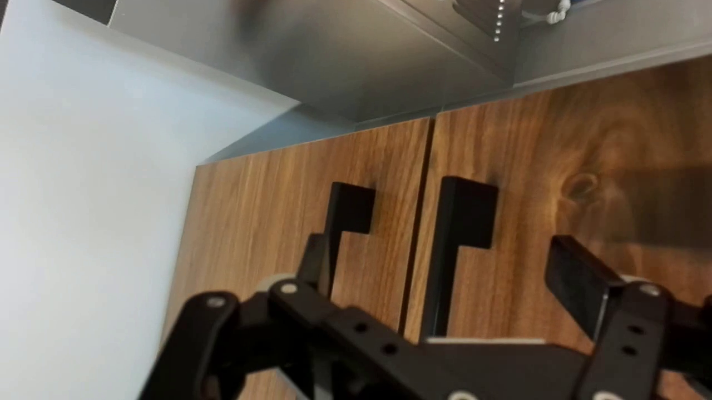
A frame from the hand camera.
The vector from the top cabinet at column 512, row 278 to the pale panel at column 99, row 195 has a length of 69.7 centimetres.
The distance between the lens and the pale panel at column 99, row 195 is 67.9 centimetres.
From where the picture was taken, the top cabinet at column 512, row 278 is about 20.6 centimetres away.
